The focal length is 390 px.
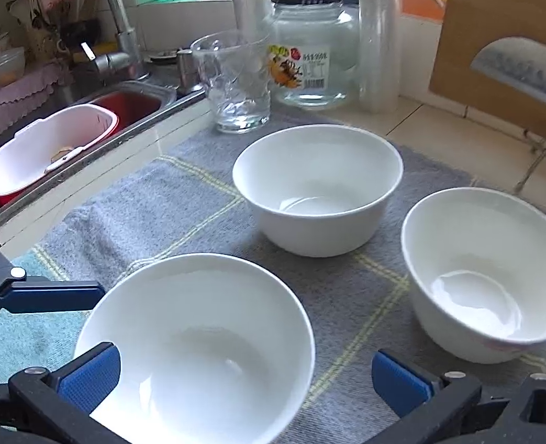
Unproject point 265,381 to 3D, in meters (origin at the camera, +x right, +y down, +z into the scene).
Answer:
(-0.003, 0.062, 0.141)

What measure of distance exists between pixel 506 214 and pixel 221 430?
7.97 inches

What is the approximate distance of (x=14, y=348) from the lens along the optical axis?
211mm

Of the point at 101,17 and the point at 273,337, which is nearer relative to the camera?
the point at 273,337

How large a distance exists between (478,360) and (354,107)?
329mm

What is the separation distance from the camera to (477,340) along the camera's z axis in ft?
0.501

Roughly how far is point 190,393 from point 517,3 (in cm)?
37.9

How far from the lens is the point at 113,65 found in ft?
1.825

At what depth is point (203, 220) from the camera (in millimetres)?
294

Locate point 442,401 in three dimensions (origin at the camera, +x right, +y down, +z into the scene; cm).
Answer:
(3.8, 3.8, 7.2)

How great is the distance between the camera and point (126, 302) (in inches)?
5.88

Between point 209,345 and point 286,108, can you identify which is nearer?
point 209,345

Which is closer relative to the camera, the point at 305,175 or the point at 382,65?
the point at 305,175

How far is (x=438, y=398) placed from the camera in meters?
0.074

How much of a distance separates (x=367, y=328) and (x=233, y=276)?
10.0 cm

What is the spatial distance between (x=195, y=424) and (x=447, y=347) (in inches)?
5.16

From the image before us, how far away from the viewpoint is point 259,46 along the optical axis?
0.343 meters

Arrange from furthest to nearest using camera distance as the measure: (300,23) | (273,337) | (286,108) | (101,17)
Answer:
1. (101,17)
2. (286,108)
3. (300,23)
4. (273,337)

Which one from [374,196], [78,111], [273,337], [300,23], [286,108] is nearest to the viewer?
[273,337]

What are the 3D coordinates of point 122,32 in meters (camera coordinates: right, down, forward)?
(-0.240, -0.317, 0.547)

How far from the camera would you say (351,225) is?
21.4cm

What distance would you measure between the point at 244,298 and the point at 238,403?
0.140ft

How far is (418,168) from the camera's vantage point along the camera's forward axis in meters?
0.322
